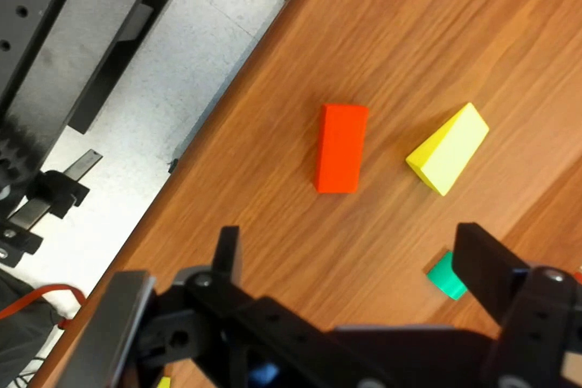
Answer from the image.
the orange-red block @ (343, 117) how wide
(in cm) Reply in plain English.

The orange-red block @ (343, 117) is roughly 3.0 centimetres across.

what length is the orange-red block @ (343, 117)
(in cm) Reply in plain English.

The span of the orange-red block @ (343, 117) along its longest direction is 6.2 centimetres.

Report the depth value at the orange-red block @ (343, 117). (in cm) Reply in plain English.

Looking through the camera, the orange-red block @ (343, 117) is about 26.5 centimetres away.

